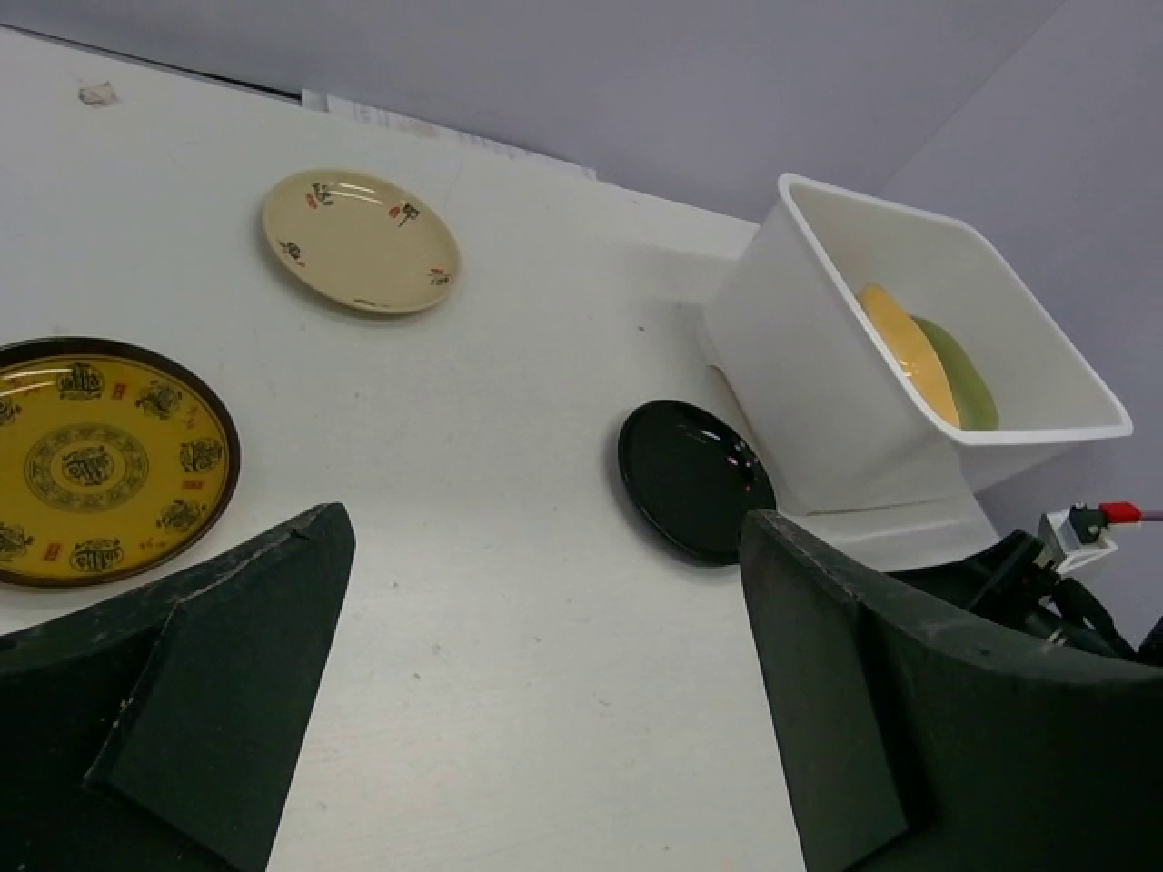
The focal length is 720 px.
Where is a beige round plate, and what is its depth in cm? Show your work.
Position in the image: (349, 231)
Endpoints: (269, 194), (452, 286)
Size in pixels = √((452 − 269)² + (286 − 194)²) = 205 px
True size ≈ 15.1 cm
Distance = focal length × true size ÷ size in pixels = 720 × 15.1 ÷ 205 = 53.0 cm
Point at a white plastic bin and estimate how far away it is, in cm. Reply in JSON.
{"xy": [849, 436], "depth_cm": 54.9}
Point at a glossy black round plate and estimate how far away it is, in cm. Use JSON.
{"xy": [693, 476], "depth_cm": 58.0}
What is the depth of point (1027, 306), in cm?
73.1
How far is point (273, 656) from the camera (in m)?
0.113
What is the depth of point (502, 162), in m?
0.719
